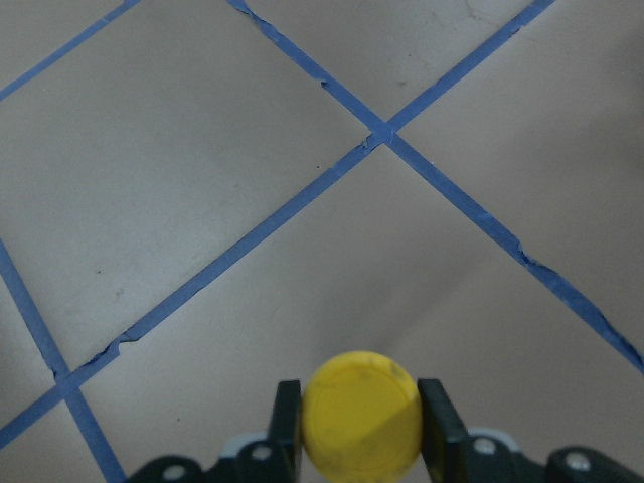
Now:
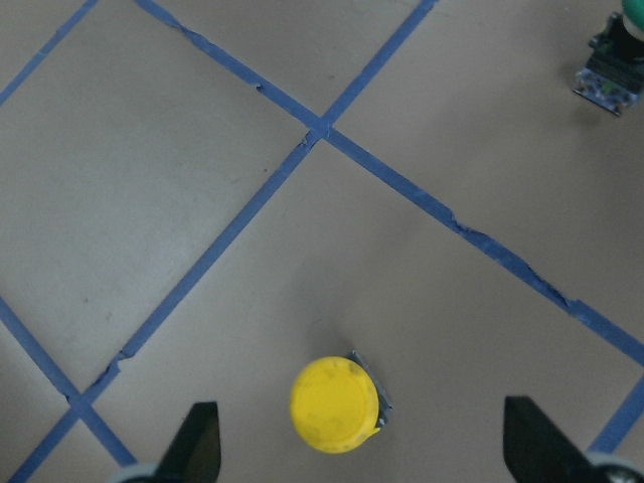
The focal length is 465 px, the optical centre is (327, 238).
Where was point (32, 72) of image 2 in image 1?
[93, 36]
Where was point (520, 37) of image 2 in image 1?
[612, 73]
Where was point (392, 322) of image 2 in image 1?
[436, 351]
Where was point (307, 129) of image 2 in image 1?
[369, 132]
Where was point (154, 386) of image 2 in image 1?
[154, 378]
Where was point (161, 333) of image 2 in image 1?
[173, 321]
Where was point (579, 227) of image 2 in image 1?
out of view
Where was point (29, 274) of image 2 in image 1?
[44, 234]
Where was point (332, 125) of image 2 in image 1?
[397, 131]
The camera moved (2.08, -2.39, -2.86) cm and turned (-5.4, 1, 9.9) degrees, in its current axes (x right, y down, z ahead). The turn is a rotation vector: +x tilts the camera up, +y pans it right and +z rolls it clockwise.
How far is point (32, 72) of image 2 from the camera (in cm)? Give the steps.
Match in image 1: (93, 36)
Lens distortion: small
Without the rotation = (93, 36) rotated by (5.4, -1, -9.9) degrees = (35, 27)
Disparity in y = 27 - 72 = -45 px
Pixels from centre = 27 - 238 = -211 px
Depth = (focal length * move down - pixels from centre * move ahead) / disparity = (465 * (-2.39) - (-211) * (-2.86)) / (-45) = (-1111.35 - 603.46) / (-45) = -1714.81 / (-45) = 38.1 cm
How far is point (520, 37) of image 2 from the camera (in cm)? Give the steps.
Match in image 1: (612, 73)
Lens distortion: small
Without the rotation = (612, 73) rotated by (5.4, -1, -9.9) degrees = (576, -24)
Disparity in y = -24 - 37 = -61 px
Pixels from centre = -24 - 238 = -262 px
Depth = (focal length * move down - pixels from centre * move ahead) / disparity = (465 * (-2.39) - (-262) * (-2.86)) / (-61) = (-1111.35 - 749.32) / (-61) = -1860.67 / (-61) = 30.5 cm
